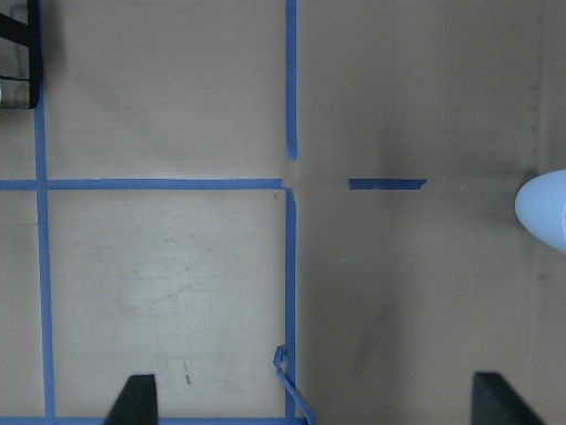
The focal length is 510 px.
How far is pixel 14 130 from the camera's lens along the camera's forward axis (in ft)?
1.59

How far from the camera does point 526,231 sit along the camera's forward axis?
500mm

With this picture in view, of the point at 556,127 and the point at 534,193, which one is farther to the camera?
the point at 556,127

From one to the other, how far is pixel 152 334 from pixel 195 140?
19.6 centimetres

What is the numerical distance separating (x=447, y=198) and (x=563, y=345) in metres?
0.19

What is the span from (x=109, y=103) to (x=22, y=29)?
9.7 centimetres

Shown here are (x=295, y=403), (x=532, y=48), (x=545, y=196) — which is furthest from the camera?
(x=295, y=403)

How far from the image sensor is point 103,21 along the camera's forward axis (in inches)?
18.62

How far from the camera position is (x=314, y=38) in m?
0.47

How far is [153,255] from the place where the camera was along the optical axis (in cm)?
50.1

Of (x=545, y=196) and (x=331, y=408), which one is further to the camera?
(x=331, y=408)

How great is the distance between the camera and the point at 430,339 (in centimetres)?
51.2

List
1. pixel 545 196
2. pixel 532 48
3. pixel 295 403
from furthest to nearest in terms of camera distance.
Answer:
pixel 295 403, pixel 532 48, pixel 545 196

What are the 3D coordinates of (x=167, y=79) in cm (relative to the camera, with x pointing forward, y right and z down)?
(48.0, -11.0, -12.6)

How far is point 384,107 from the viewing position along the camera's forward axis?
1.587 ft

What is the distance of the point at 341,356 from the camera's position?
0.52 m

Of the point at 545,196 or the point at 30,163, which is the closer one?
the point at 545,196

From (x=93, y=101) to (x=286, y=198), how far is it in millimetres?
205

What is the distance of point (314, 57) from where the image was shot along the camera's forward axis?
478 mm

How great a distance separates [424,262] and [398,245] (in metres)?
0.03

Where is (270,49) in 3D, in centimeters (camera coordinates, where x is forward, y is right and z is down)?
(47.7, -1.2, -15.3)

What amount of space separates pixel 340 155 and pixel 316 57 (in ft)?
0.31

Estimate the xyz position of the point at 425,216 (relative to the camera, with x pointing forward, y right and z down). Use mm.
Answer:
(497, 137, 4)
